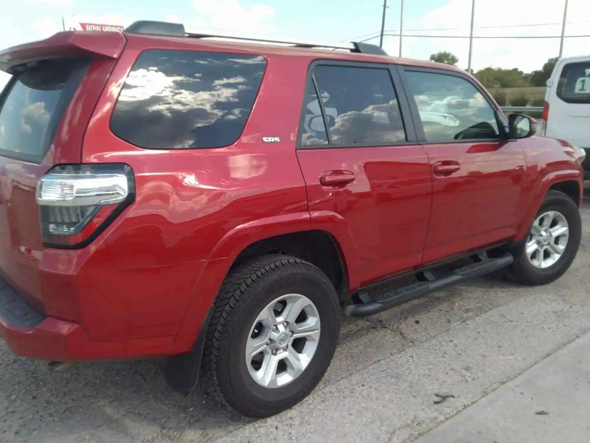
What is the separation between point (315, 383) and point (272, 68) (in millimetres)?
1711

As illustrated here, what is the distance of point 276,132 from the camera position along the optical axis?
2618mm

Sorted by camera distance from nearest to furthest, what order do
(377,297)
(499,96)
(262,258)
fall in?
1. (262,258)
2. (377,297)
3. (499,96)

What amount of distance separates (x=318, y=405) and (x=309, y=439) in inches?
11.6

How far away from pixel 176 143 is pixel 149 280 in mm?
610

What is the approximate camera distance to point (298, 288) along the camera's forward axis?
8.67 ft

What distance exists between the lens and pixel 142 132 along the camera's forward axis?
2196 millimetres

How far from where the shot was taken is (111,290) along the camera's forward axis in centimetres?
211

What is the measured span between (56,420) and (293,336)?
1.30 metres

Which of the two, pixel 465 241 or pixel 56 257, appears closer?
pixel 56 257

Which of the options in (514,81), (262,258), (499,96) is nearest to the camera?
(262,258)

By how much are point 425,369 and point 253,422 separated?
1.15m

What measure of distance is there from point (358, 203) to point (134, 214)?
1305 millimetres

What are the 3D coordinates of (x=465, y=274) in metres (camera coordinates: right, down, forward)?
(1.24, 0.39, 3.77)

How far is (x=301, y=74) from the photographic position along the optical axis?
2798 millimetres

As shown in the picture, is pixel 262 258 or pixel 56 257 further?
pixel 262 258

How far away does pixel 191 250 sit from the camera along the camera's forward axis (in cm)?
225

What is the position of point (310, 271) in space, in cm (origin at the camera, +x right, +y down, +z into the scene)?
(8, 26, 269)

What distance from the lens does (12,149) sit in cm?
253

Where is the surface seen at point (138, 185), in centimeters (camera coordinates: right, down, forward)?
(-65, -15, 211)

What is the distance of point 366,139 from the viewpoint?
3055mm

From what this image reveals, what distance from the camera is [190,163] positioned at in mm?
2265

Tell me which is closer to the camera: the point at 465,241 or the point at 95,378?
the point at 95,378
